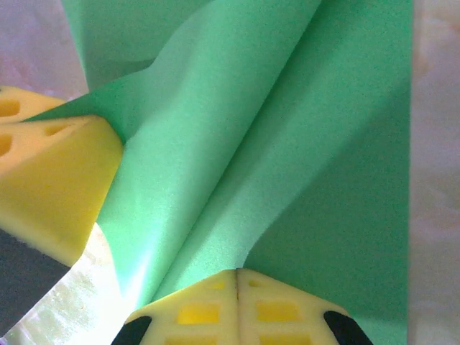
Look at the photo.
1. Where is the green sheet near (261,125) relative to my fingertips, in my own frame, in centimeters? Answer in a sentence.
That's 0.6 centimetres right, 5.3 centimetres up and 0.1 centimetres forward.
